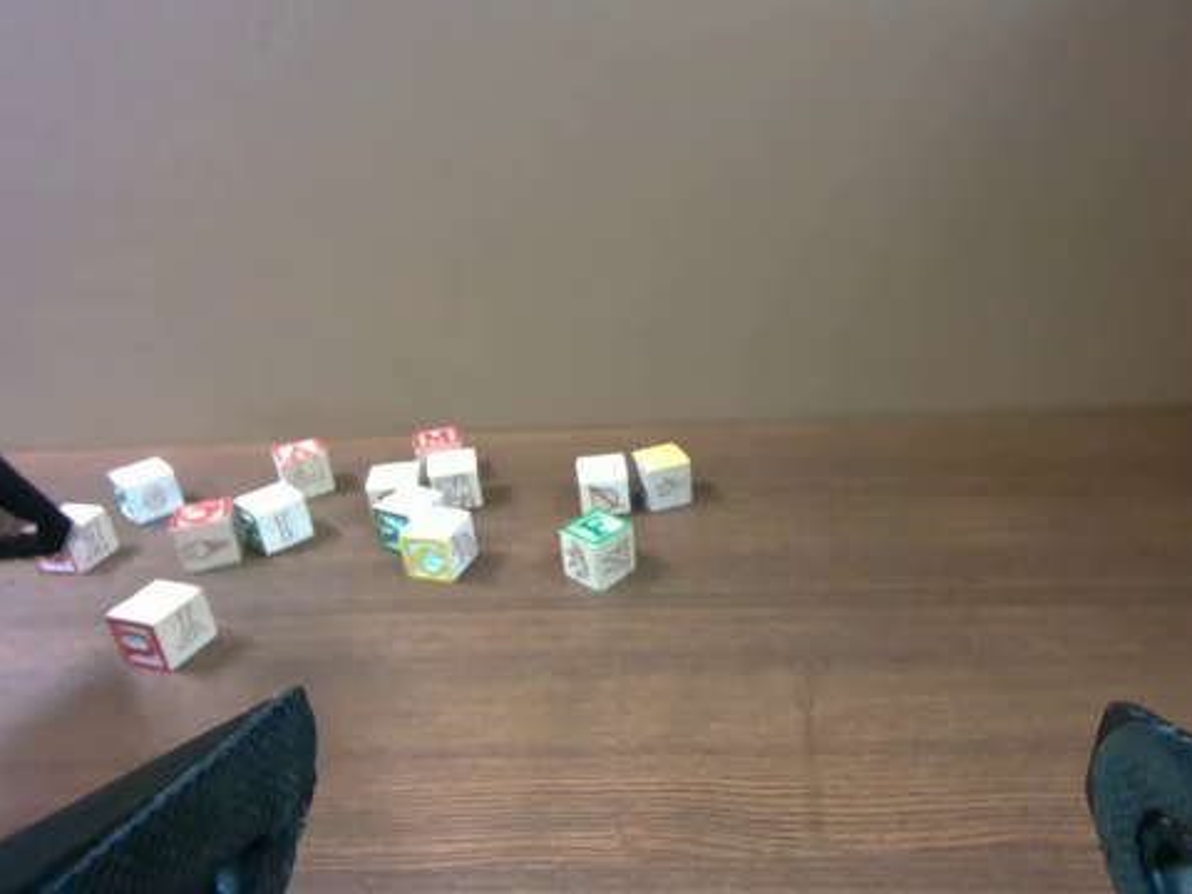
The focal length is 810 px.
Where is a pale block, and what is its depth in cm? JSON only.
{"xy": [160, 622], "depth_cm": 37.9}
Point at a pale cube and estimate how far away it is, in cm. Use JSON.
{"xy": [95, 542], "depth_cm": 47.6}
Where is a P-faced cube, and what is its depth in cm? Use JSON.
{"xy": [145, 480], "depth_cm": 51.2}
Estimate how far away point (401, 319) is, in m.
0.599
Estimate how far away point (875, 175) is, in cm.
56.5
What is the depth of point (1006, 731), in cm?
34.2
